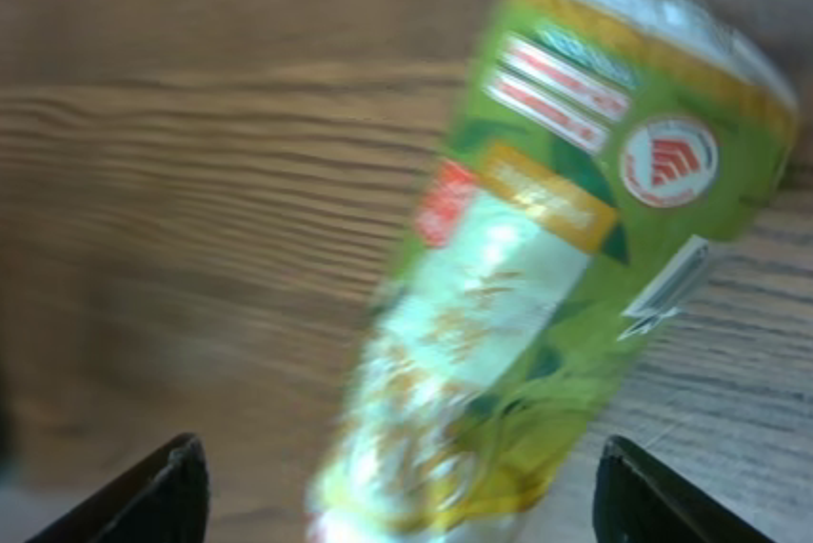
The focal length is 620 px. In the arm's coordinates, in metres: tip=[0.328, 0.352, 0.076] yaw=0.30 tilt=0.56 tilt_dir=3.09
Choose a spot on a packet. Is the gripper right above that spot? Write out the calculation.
Packet: pixel (617, 147)
Spot straight below the gripper: (467, 400)
Gap right in the picture ≈ 0.022 m
Gap up in the picture ≈ 0.048 m
Picture right, in the arm's axes = (cos(yaw), sin(yaw)) = (cos(0.30), sin(0.30)) = (0.955, 0.296)
Picture up, in the arm's axes = (-sin(yaw), cos(yaw)) = (-0.296, 0.955)
Move = gap right * picture right + gap up * picture up = 0.022 * (0.955, 0.296) + 0.048 * (-0.296, 0.955) = (0.007, 0.052) m
Target = tip + move = (0.328, 0.352) + (0.007, 0.052) = (0.335, 0.404) m
Distance to move = sqrt(0.007^2 + 0.052^2) = 0.052 m
Lined up (within 0.02 m)? 0.052 >= 0.02, so no
